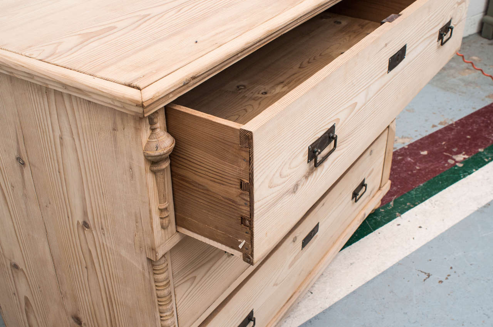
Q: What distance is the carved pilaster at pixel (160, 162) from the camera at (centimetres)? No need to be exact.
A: I'd say 137 centimetres.
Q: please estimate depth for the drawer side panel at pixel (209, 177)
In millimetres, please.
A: It's about 1376 millimetres away.
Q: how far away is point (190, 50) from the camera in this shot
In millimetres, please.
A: Around 1406 millimetres.
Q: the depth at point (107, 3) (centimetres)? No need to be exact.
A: Approximately 163 centimetres.
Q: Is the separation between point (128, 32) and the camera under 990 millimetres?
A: no
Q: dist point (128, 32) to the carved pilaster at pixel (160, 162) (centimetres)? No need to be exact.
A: My estimate is 28 centimetres.
